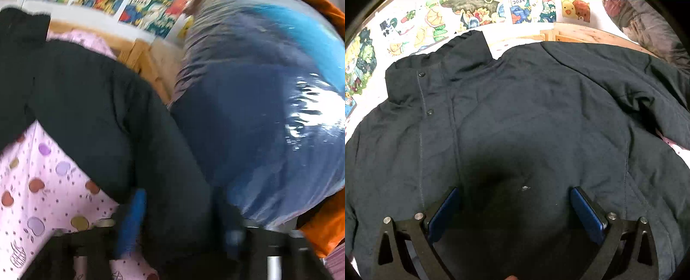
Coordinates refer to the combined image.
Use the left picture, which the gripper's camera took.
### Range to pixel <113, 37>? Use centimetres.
Approximately 61.7 cm

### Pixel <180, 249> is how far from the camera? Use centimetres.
Approximately 8.4 cm

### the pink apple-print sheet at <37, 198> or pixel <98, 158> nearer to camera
The pink apple-print sheet at <37, 198>

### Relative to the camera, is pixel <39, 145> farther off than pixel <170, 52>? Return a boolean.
False

